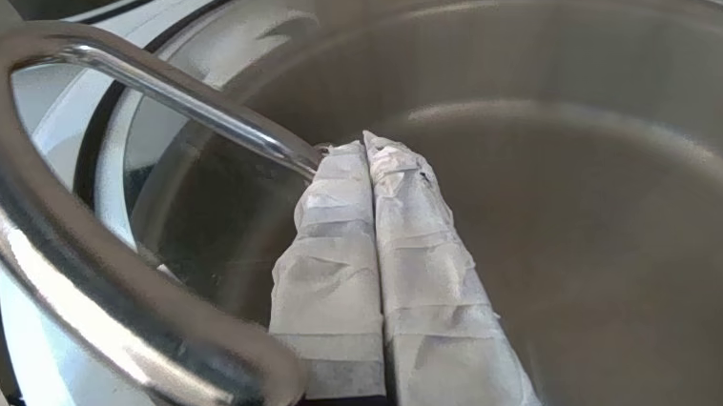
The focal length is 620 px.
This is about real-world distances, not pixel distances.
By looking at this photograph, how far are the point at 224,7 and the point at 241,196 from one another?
0.289 feet

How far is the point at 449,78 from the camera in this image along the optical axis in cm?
33.6

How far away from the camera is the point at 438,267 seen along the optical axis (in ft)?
0.288

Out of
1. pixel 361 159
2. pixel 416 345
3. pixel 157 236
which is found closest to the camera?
pixel 416 345

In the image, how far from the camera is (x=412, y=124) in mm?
339

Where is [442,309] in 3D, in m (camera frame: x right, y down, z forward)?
(0.010, 0.014, 0.083)

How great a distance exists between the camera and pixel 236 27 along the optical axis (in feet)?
0.894

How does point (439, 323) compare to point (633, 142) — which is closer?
point (439, 323)

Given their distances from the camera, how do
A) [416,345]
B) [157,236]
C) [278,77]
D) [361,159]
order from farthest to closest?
[278,77] > [157,236] > [361,159] > [416,345]

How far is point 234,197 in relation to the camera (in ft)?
0.892

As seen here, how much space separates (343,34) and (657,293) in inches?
7.51

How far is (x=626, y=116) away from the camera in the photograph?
326 millimetres

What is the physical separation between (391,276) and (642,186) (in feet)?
0.853

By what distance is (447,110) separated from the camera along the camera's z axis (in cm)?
34.1

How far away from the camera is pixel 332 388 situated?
74 mm

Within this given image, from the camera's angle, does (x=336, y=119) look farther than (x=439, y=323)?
Yes

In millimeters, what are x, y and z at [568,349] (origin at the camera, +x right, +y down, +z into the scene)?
(88, 62, 266)

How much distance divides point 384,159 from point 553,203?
222 millimetres

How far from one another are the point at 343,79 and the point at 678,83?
6.67 inches

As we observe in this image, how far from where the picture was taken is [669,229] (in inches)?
11.59

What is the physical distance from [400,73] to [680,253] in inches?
6.38

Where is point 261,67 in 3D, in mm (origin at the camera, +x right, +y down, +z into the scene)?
(-49, -65, 285)

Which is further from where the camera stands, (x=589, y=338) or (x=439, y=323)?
(x=589, y=338)
